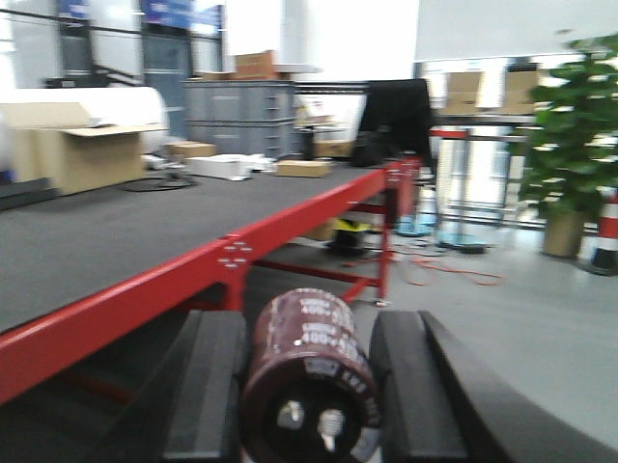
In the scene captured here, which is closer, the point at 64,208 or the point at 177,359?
the point at 177,359

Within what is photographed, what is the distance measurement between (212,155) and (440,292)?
1.43 m

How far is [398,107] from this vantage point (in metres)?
2.55

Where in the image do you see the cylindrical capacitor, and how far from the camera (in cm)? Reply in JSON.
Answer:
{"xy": [309, 351], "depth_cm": 10.3}

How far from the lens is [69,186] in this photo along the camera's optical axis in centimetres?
183.0

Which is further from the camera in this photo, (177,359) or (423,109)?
(423,109)

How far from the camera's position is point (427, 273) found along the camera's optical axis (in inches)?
111.62

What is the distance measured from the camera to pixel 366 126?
2690 mm

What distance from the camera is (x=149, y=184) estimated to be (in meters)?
2.06

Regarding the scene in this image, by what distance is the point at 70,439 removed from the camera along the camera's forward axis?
1516 mm

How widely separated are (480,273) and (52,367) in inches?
99.41

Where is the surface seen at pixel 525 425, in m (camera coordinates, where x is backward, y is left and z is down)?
(-0.071, -0.031, 0.031)

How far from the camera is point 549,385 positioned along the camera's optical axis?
5.846 ft

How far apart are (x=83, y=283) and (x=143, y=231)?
38.9cm

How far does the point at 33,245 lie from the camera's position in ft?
4.16

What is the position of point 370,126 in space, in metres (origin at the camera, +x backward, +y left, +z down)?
(-2.674, -0.320, -0.489)

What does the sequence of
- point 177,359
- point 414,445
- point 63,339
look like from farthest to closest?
point 63,339
point 177,359
point 414,445

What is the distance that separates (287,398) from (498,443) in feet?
0.15
